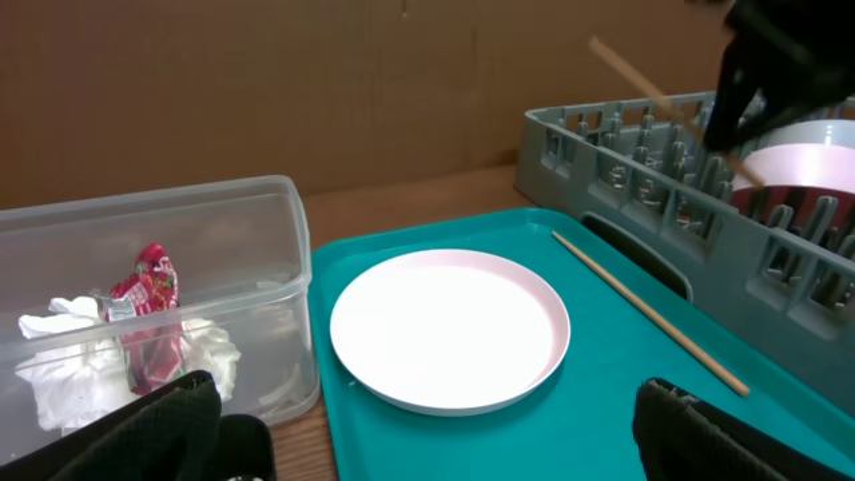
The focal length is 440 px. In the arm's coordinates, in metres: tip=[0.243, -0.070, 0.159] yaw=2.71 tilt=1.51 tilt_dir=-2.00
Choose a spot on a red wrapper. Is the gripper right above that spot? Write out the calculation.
Red wrapper: pixel (143, 294)
Going straight down, the gripper lands: below the picture
Gap right in the picture ≈ -0.221 m
Gap up in the picture ≈ 0.200 m
Picture right, in the arm's axes = (cos(yaw), sin(yaw)) = (cos(2.71), sin(2.71)) = (-0.908, 0.418)
Picture up, in the arm's axes = (-sin(yaw), cos(yaw)) = (-0.418, -0.908)
Move = gap right × picture right + gap up × picture up = -0.221 × (-0.908, 0.418) + 0.200 × (-0.418, -0.908) = (0.117, -0.274) m
New position = tip + move = (0.243, -0.070) + (0.117, -0.274) = (0.360, -0.344) m
Length of the move = √(0.117² + (-0.274)²) = 0.298 m
Lined up (within 0.02 m)? 0.298 ≥ 0.02, so no
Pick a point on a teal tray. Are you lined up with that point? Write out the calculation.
Teal tray: pixel (559, 436)
Going straight down, the gripper lands: below the picture
Gap right in the picture ≈ 0.083 m
Gap up in the picture ≈ 0.112 m
Picture right, in the arm's axes = (cos(yaw), sin(yaw)) = (cos(2.71), sin(2.71)) = (-0.908, 0.418)
Picture up, in the arm's axes = (-sin(yaw), cos(yaw)) = (-0.418, -0.908)
Move = gap right × picture right + gap up × picture up = 0.083 × (-0.908, 0.418) + 0.112 × (-0.418, -0.908) = (-0.122, -0.067) m
New position = tip + move = (0.243, -0.070) + (-0.122, -0.067) = (0.121, -0.137) m
Length of the move = √((-0.122)² + (-0.067)²) = 0.139 m
Lined up (within 0.02 m)? 0.139 ≥ 0.02, so no
